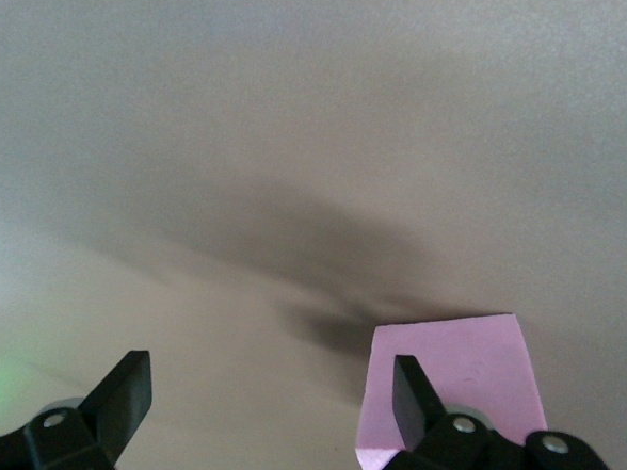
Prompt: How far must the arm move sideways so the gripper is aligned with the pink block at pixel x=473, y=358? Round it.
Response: 0.08 metres right.

